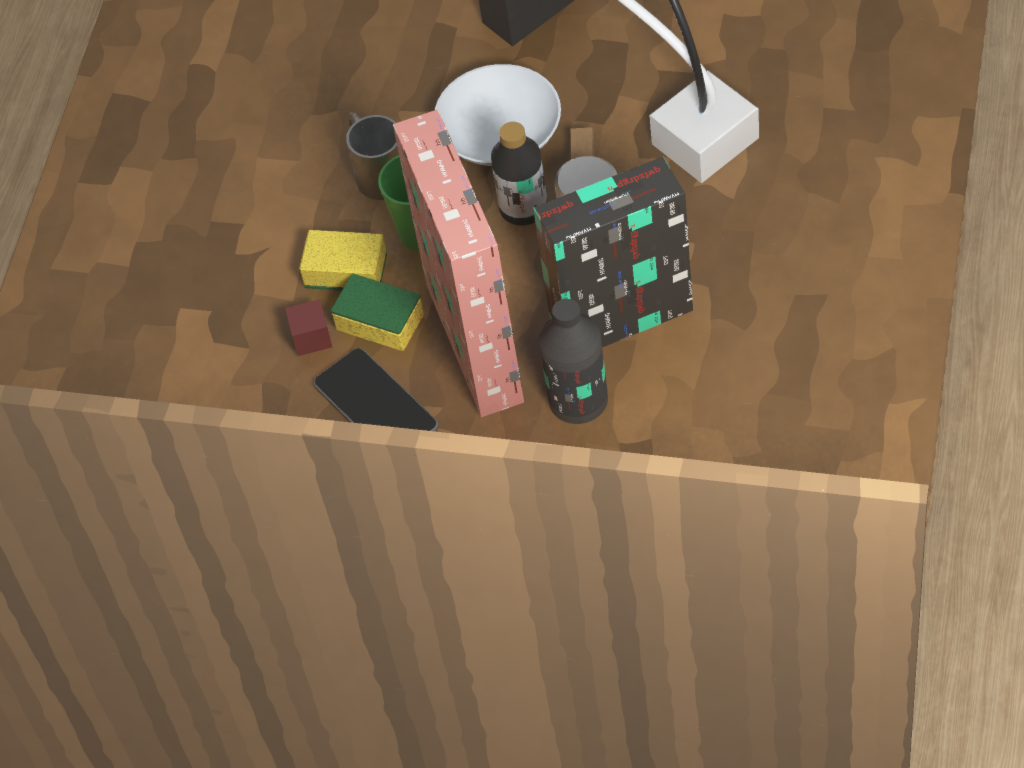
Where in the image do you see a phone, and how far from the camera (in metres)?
[371,394], 3.041 metres

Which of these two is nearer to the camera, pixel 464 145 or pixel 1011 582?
pixel 464 145

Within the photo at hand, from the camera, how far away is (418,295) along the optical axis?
3.073 metres

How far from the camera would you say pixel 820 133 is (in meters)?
3.200

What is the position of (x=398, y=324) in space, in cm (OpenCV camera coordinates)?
(-13.2, -6.9, 305.3)

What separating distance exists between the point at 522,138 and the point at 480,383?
30.5cm

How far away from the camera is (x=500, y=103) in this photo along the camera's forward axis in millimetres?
3268

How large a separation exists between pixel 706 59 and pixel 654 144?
0.152 meters

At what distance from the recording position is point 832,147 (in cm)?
318.7

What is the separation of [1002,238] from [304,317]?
5.007 feet

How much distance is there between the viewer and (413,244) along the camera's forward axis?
314.8cm

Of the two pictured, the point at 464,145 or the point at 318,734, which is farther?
the point at 464,145

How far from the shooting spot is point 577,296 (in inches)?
116.38

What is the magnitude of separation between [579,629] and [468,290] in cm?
39.5

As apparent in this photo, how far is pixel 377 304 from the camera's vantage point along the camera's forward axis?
307.2cm

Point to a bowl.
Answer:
[495, 105]

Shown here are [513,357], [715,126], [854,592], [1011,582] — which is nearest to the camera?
[854,592]

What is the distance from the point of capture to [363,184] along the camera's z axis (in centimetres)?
319.4

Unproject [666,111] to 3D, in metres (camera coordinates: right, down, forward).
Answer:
(0.186, -0.328, 3.166)
